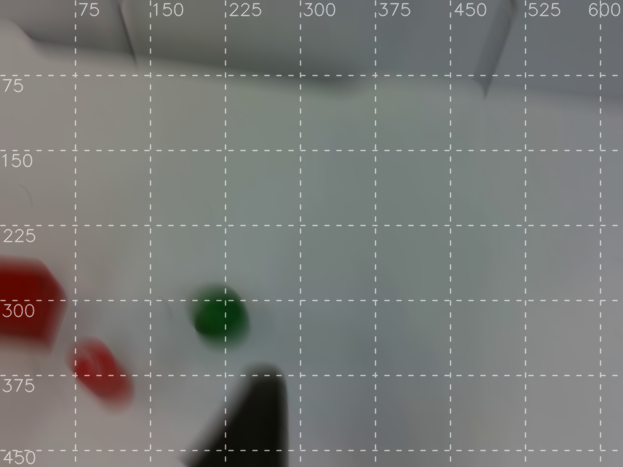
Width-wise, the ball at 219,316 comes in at 4.6 cm.
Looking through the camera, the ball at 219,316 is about 47.6 cm away.
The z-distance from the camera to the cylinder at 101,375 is 42.4 cm.
